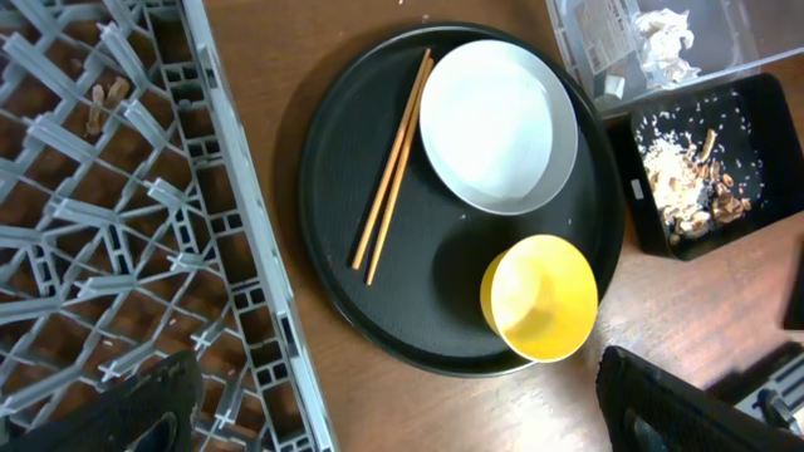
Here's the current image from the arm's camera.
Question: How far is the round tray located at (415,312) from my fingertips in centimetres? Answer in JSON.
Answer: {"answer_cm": 30.8}

